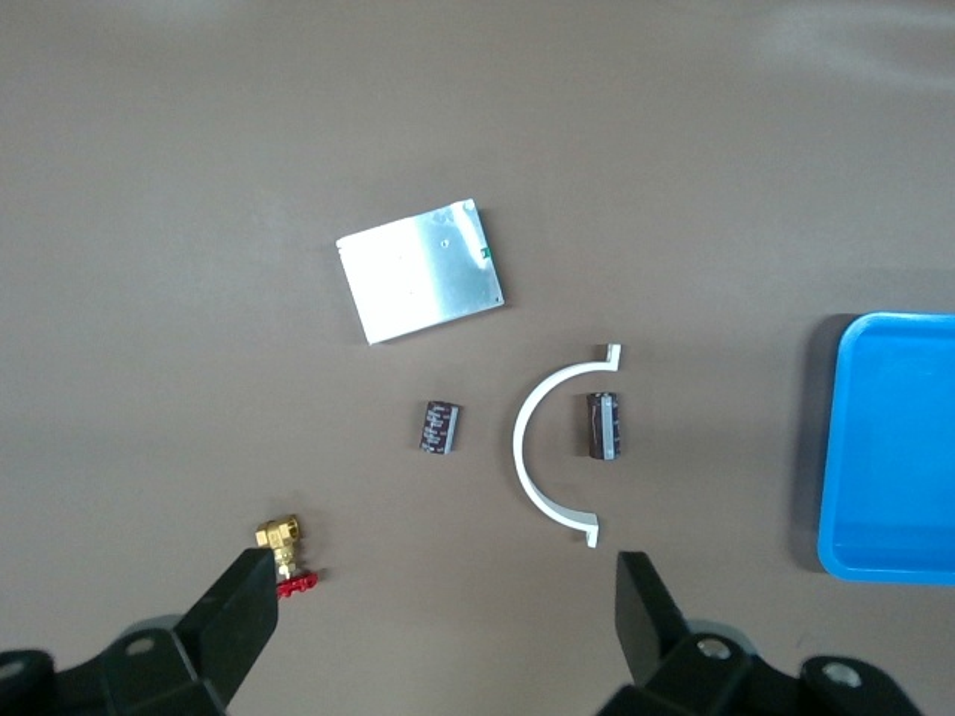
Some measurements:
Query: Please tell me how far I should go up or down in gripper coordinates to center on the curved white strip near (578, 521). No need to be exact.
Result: Down 13 cm
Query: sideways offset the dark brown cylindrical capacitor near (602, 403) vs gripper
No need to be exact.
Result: Right 12 cm
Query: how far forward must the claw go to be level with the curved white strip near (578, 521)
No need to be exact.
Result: 39 cm
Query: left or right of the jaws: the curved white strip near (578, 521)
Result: Right
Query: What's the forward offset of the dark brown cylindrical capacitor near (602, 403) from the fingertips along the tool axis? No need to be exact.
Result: 38 cm
